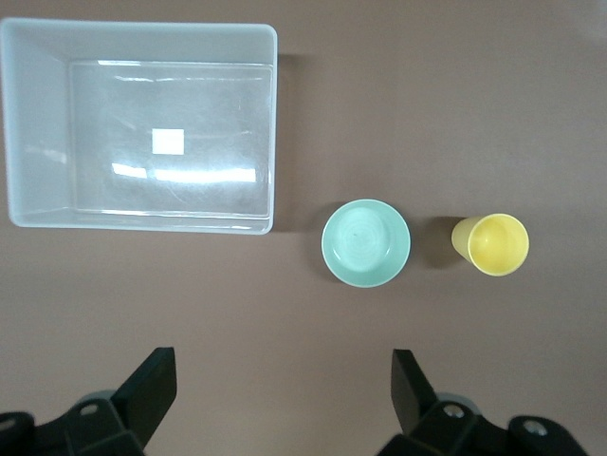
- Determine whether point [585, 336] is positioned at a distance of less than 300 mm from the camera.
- Nope.
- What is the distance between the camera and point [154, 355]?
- I'd estimate 141 mm.
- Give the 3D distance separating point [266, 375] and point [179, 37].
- It's about 478 mm.
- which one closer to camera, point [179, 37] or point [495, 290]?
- Point [179, 37] is closer to the camera.
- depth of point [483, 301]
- I'd say 546 mm.
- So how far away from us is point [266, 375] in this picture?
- Depth: 561 mm.
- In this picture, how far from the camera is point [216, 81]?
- It's about 515 mm away.
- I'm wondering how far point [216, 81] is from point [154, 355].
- About 460 mm apart.
